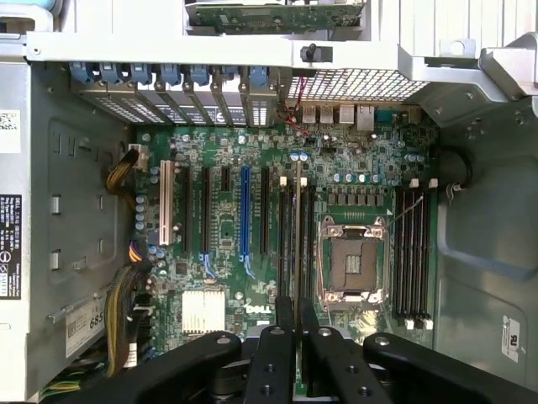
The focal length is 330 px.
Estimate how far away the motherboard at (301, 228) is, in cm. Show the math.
Real span ≈ 32.0 cm
Endpoints: (135, 234), (435, 225)
Apparent span = √((435 − 135)² + (234 − 225)²) = 300 px
Depth = focal length × real span / apparent span = 330 × 32.0 / 300 = 35.2 cm
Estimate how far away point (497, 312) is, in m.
0.26
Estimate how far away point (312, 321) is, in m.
0.12
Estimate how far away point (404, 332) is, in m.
0.35
